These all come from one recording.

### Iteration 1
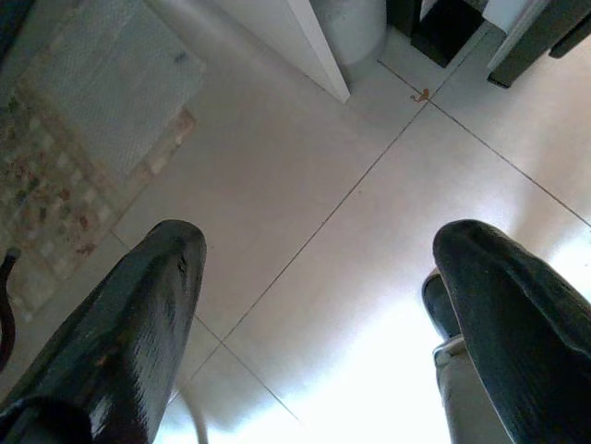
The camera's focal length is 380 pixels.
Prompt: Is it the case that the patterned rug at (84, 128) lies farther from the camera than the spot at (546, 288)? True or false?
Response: true

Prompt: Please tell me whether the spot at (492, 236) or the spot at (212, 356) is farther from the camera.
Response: the spot at (212, 356)

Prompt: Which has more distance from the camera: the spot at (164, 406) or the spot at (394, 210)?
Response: the spot at (394, 210)

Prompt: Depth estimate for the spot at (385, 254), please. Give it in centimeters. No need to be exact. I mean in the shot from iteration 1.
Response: 62 centimeters


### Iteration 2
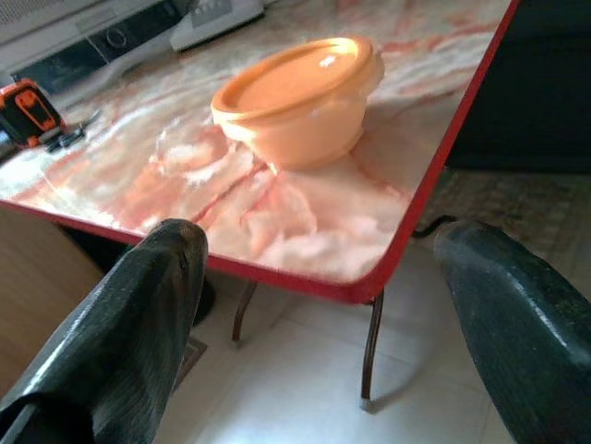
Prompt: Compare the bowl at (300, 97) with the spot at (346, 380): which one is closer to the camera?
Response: the bowl at (300, 97)

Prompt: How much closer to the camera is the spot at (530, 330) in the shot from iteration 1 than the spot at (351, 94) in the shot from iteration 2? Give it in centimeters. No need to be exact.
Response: 17 centimeters

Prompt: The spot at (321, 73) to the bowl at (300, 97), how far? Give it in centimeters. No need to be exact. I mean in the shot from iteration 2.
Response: 6 centimeters

